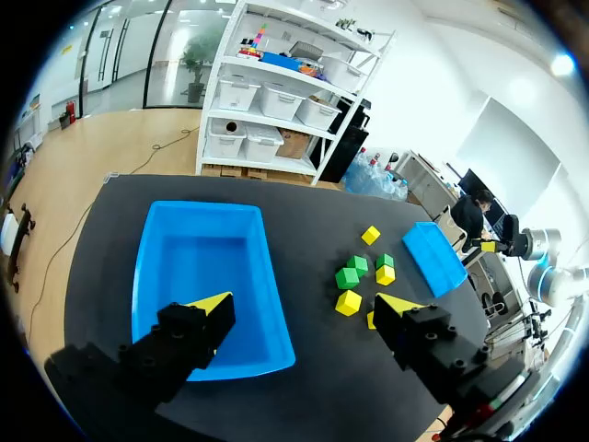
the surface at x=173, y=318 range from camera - 6.3 centimeters.
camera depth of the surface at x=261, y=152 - 147.6 centimeters.
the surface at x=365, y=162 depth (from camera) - 189.7 centimeters.
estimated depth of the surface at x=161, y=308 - 19.4 centimeters.
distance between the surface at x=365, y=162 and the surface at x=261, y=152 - 108.3 centimeters.
